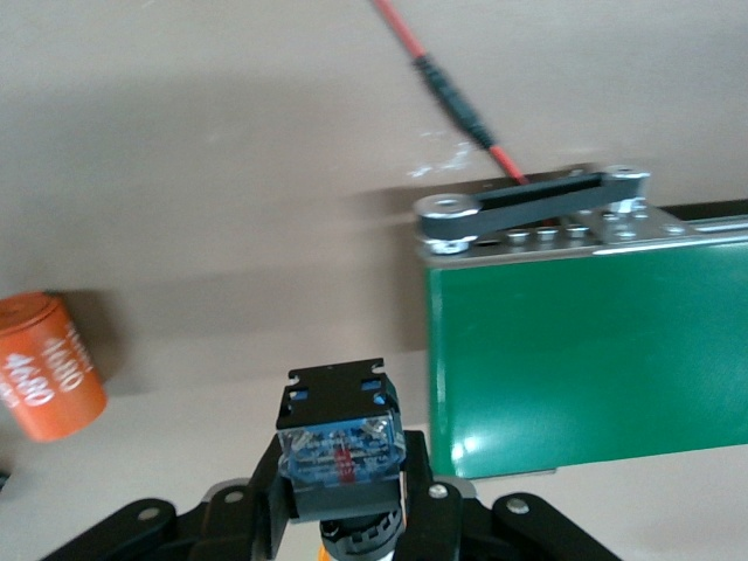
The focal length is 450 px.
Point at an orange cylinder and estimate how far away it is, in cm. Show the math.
Position in the image: (53, 394)
Opposite edges: (7, 298), (71, 432)
Apparent span = sqrt((71 - 7)^2 + (432 - 298)^2) = 148 px
Actual span: about 8.8 cm
Distance from the camera = focal length * actual span / apparent span = 450 * 8.8 / 148 = 26.8 cm
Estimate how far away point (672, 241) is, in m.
0.21
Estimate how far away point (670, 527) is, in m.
0.46
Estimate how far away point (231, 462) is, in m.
0.35
